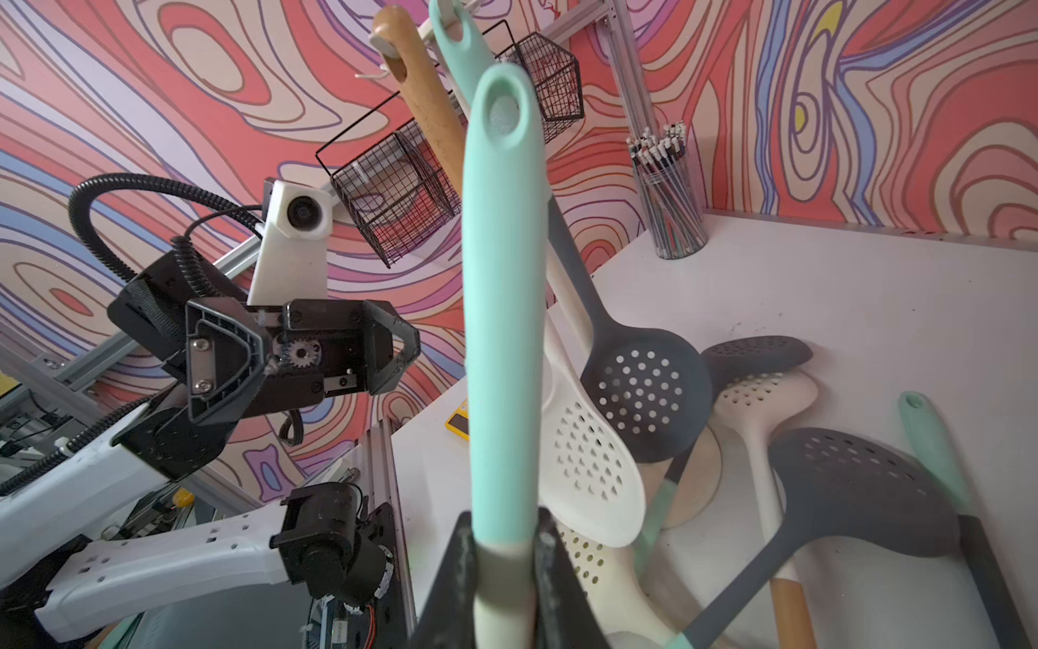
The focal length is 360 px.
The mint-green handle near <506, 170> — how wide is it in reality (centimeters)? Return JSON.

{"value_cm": 1.4}

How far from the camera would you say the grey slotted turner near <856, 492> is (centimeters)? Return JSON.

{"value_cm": 25.1}

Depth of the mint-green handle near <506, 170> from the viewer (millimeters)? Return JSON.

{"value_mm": 60}

